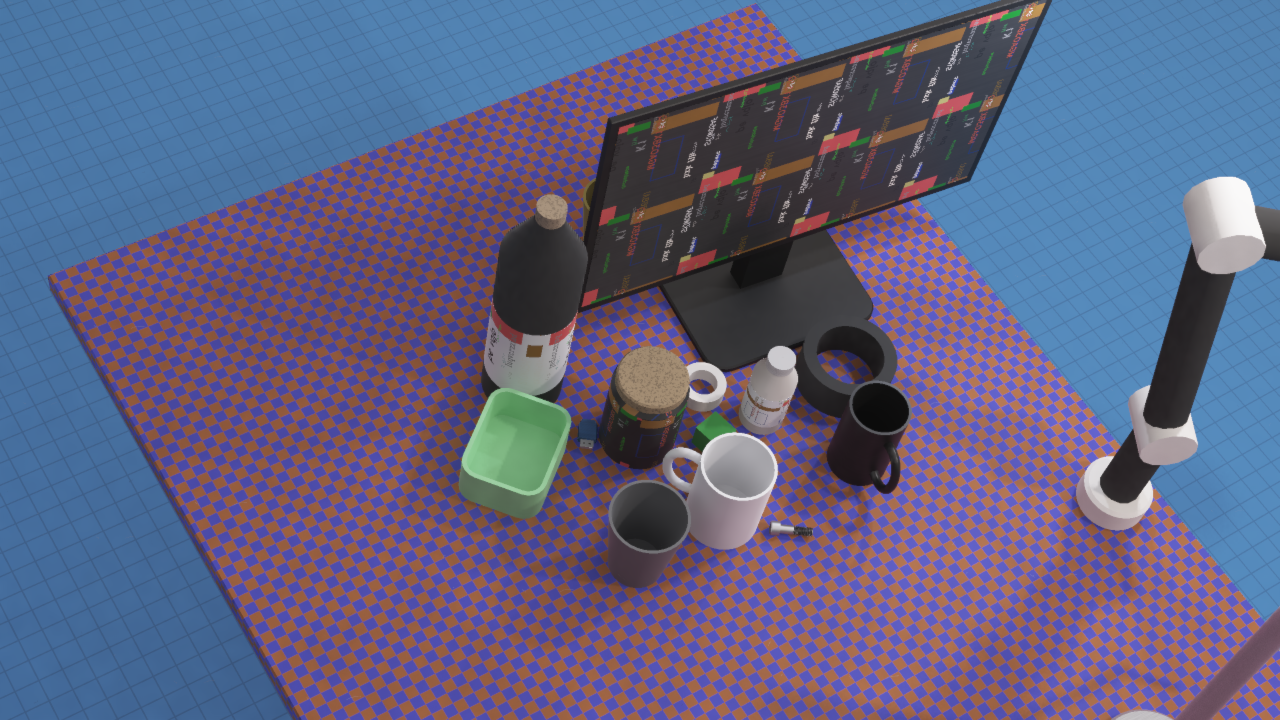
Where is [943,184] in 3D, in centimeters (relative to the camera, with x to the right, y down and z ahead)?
(34.4, -19.9, 224.6)

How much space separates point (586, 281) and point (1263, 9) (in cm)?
210.7

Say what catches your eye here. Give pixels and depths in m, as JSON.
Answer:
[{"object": "jar", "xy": [644, 407], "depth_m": 2.004}, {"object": "monitor", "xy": [793, 176], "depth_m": 2.069}]

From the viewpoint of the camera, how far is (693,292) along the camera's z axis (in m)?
2.232

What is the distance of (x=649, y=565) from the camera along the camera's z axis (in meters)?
1.971

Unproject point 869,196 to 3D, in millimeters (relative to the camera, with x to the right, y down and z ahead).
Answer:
(253, -180, 2186)

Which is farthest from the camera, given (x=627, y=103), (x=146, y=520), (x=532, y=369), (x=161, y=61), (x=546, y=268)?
(x=161, y=61)

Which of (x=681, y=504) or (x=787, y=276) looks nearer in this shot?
(x=681, y=504)

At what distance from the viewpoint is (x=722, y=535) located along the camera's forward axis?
6.704 ft

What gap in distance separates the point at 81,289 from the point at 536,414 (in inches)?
20.07

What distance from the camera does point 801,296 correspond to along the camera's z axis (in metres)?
2.251

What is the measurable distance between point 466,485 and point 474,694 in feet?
0.727

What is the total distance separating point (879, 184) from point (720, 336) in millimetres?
242

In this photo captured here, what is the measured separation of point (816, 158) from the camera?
2.061 m

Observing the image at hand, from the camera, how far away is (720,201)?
2.040 meters

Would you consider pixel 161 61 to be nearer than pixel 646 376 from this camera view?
No

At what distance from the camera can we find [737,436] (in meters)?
2.024

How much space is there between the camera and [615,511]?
1.987 meters
